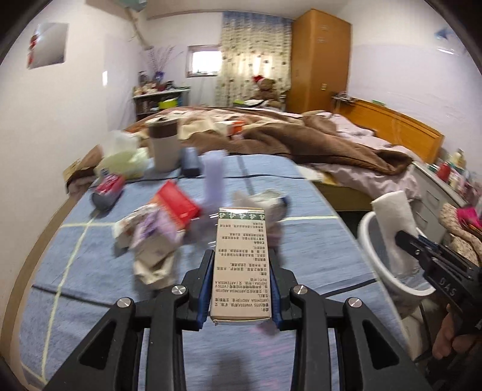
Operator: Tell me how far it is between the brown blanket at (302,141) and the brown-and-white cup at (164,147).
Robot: 22.8 inches
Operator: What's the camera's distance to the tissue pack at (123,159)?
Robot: 15.0 inches
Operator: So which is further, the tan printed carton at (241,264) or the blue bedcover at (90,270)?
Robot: the blue bedcover
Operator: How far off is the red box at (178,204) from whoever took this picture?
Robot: 11.0 inches
